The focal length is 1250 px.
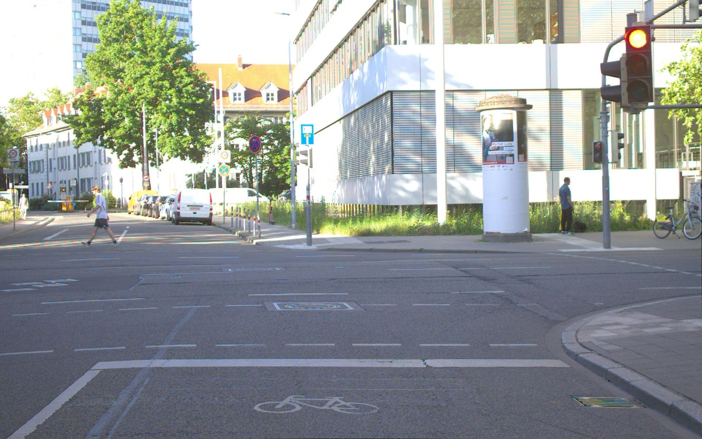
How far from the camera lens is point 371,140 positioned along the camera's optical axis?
56.1 meters

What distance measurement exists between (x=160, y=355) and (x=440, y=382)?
3030mm

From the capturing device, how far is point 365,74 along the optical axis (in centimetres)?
5763

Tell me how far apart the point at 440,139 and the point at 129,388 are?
3771 cm

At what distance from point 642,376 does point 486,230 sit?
29.5m

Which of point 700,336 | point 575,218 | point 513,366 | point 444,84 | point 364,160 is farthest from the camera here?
point 364,160

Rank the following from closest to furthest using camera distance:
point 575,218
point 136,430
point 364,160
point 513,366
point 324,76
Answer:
1. point 136,430
2. point 513,366
3. point 575,218
4. point 364,160
5. point 324,76

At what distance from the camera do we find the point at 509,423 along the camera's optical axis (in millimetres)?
8669

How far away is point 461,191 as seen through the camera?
4717cm

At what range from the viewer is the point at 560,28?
47742 mm

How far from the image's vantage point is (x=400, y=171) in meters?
47.6

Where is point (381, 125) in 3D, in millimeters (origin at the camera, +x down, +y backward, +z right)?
(-3775, -53109, 1384)

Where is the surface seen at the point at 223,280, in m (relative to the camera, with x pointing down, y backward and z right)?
(1.13, -21.81, -2.18)

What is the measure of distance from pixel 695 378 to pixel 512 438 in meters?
2.60

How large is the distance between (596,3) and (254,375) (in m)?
39.5

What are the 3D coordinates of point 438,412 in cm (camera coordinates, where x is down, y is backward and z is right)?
(142, -906, 65)

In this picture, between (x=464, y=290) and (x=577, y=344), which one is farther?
(x=464, y=290)

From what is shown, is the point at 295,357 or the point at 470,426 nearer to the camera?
the point at 470,426

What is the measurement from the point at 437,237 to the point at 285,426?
1201 inches

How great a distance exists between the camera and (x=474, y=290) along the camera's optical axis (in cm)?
1923

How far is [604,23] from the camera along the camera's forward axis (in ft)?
157

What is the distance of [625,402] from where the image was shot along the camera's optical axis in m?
9.70

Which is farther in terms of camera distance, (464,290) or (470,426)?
(464,290)
